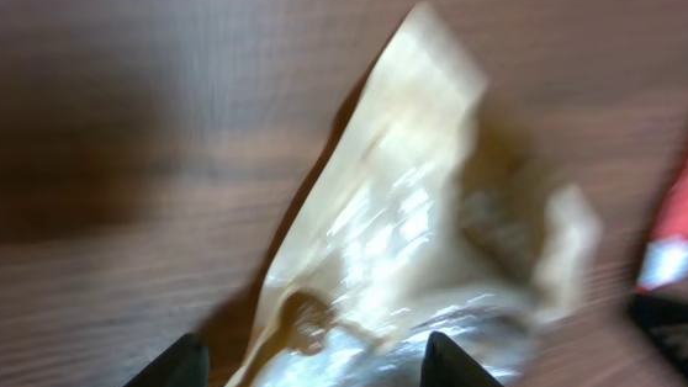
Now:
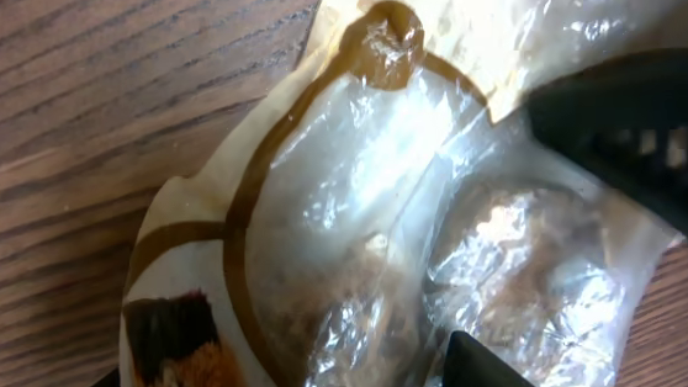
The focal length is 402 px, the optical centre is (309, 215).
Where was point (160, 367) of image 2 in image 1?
on the gripper
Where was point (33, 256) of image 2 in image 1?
out of view
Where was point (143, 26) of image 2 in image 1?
[72, 53]
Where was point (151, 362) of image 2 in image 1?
on the gripper
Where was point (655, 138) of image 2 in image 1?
moved
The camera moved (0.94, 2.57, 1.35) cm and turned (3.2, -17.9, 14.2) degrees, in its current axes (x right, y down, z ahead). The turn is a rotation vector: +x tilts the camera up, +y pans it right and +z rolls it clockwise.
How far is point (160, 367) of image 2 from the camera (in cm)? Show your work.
Same point in image 1: it moves with the camera, so can't triangulate
Estimated depth ≈ 6.2 cm
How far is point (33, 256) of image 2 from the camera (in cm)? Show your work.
Same point in image 1: out of view, so can't triangulate
Estimated depth ≈ 10.6 cm
